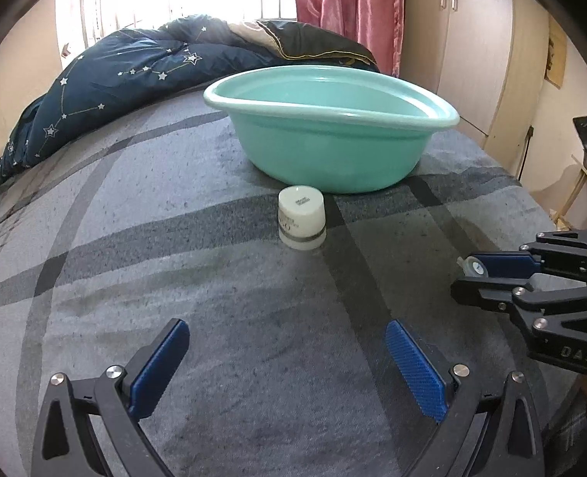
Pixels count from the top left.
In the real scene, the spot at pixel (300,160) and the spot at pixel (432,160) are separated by 20 cm, point to point.
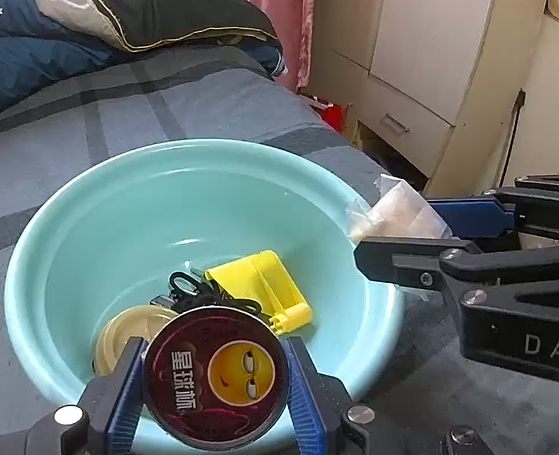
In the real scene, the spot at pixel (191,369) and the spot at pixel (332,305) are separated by 20 cm, point to point.
